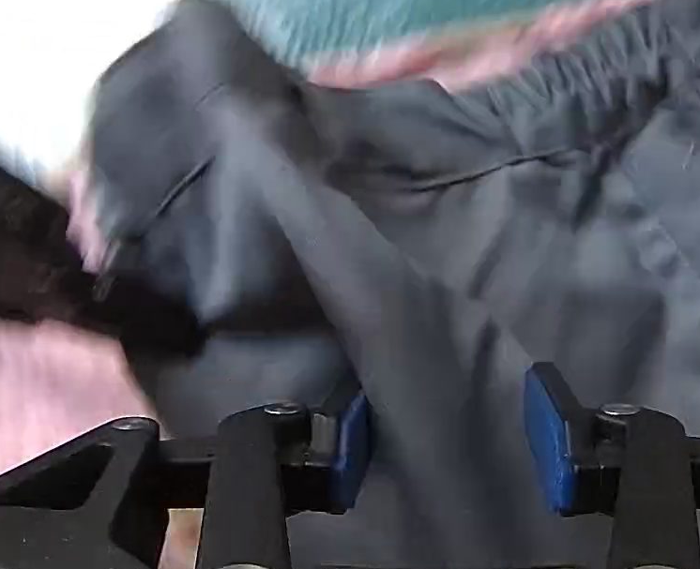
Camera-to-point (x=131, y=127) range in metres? 0.229
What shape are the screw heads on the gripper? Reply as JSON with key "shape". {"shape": "round"}
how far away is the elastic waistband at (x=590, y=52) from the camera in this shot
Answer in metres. 0.270
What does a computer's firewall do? Filters network traffic to block unwanted connections
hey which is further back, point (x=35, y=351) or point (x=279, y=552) point (x=35, y=351)
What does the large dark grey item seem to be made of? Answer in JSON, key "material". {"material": "fabric"}
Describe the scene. A dark grey garment with a gathered elastic waistband lies rumpled over pink fabric, with a teal area behind it and a bright white patch at the upper left. A black gripper with two blue-padded jaws reaches in from the bottom, and another dark, blurry object comes in from the left.
